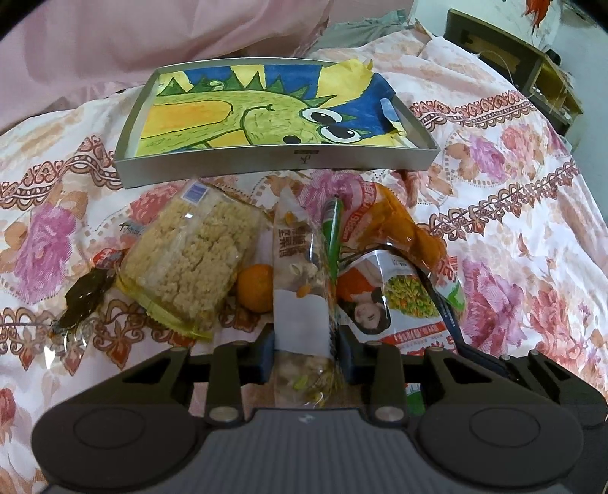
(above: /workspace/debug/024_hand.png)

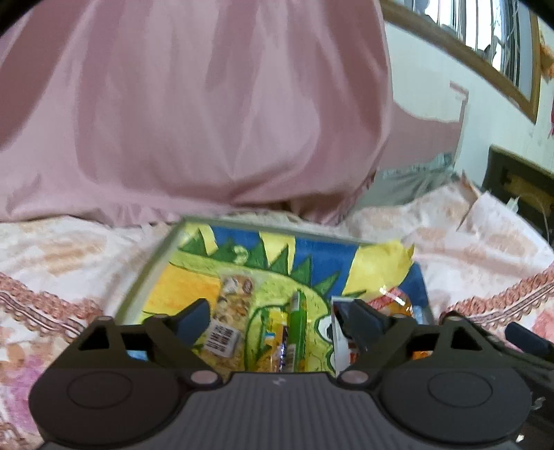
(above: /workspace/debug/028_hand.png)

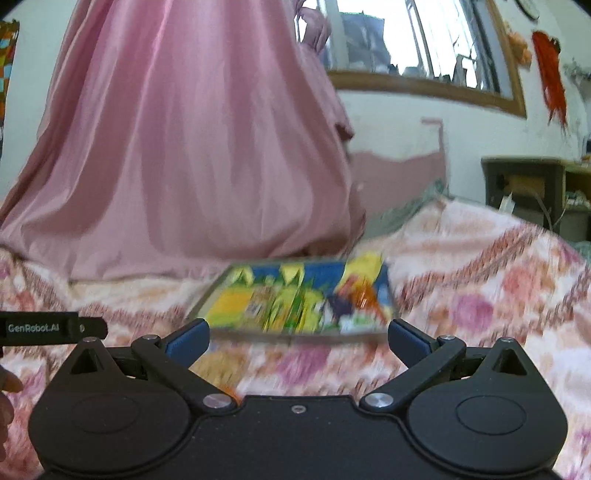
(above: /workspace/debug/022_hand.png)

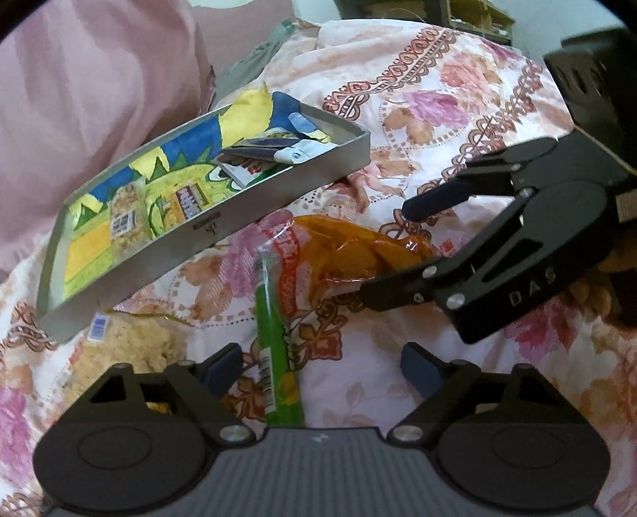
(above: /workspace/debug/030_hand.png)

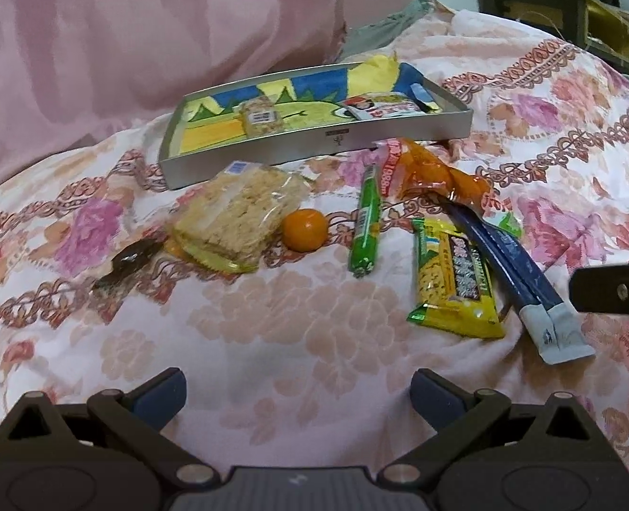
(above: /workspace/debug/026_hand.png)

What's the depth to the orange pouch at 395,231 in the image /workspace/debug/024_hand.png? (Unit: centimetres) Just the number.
22.8
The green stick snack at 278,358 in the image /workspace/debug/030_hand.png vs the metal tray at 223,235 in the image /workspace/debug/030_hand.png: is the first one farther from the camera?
No
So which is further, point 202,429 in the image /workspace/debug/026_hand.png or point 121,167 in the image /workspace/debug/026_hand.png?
point 121,167 in the image /workspace/debug/026_hand.png
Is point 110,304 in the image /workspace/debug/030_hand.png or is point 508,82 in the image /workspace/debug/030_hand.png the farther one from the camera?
point 508,82 in the image /workspace/debug/030_hand.png
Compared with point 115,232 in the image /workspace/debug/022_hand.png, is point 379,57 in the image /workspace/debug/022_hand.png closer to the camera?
No
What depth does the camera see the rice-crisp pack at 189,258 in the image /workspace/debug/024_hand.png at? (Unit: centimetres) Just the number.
17.8
